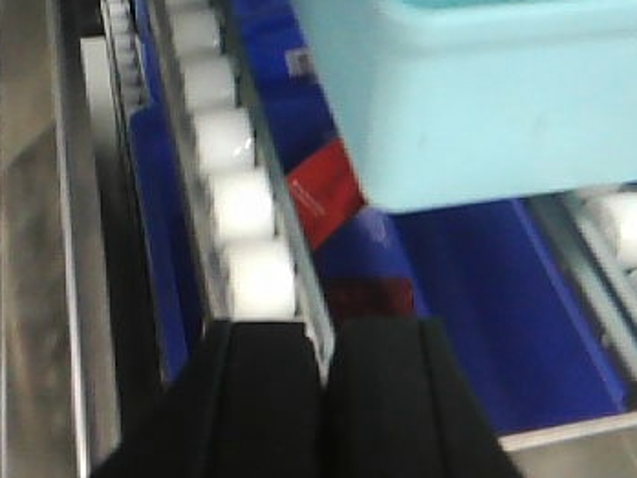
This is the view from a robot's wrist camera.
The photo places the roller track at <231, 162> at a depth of 346 mm.
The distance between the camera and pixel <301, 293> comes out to 313 mm.
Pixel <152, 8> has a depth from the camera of 419 mm.
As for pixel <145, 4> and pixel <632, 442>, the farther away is pixel <145, 4>.
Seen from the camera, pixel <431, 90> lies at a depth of 268 mm.
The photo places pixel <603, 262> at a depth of 367 mm.
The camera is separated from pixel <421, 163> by 298 mm.
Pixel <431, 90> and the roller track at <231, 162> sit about 105 mm from each other.
